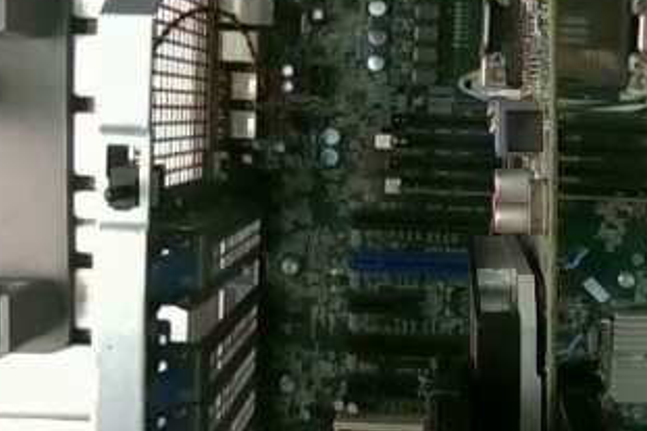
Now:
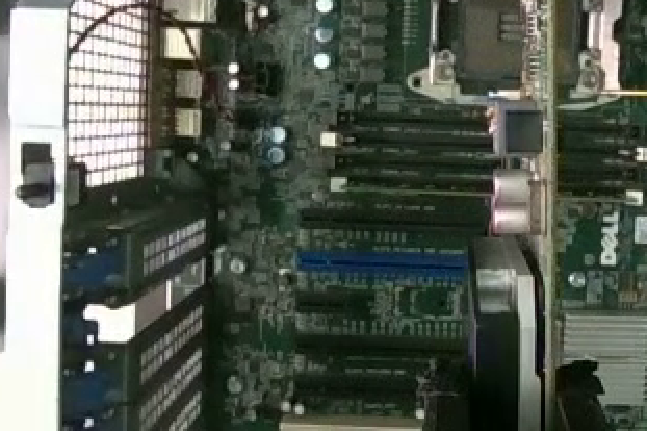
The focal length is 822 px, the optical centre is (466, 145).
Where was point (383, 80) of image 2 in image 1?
[435, 82]
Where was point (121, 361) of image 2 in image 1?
[194, 360]
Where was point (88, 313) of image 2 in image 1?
[161, 314]
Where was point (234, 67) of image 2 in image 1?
[288, 70]
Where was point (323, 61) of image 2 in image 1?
[376, 63]
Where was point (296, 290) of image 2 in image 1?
[348, 290]
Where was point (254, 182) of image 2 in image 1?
[306, 183]
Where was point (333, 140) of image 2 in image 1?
[388, 142]
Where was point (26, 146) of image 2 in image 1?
[110, 149]
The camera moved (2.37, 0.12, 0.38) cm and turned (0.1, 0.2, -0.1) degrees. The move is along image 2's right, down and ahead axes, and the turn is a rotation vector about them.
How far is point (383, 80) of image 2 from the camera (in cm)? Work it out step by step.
Same point in image 1: (435, 82)
Lens distortion: small
Corrected for the turn = (435, 82) rotated by (-0.1, -0.2, 0.1) degrees = (432, 83)
Shift in x = 432 - 383 = 49 px
Pixels from centre = 432 - 466 = -34 px
Depth = (focal length × move right - pixels from centre × move ahead) / shift = (822 × 2.37 - (-34) × 0.38) / 49 = (1948.14 - (-12.92)) / 49 = 1961.06 / 49 = 40.0 cm
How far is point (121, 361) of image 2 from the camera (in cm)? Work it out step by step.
Same point in image 1: (194, 360)
Lens distortion: small
Corrected for the turn = (194, 360) rotated by (-0.1, -0.2, 0.1) degrees = (190, 361)
Shift in x = 190 - 121 = 69 px
Pixels from centre = 190 - 466 = -276 px
Depth = (focal length × move right - pixels from centre × move ahead) / shift = (822 × 2.37 - (-276) × 0.38) / 69 = (1948.14 - (-104.88)) / 69 = 2053.02 / 69 = 29.8 cm
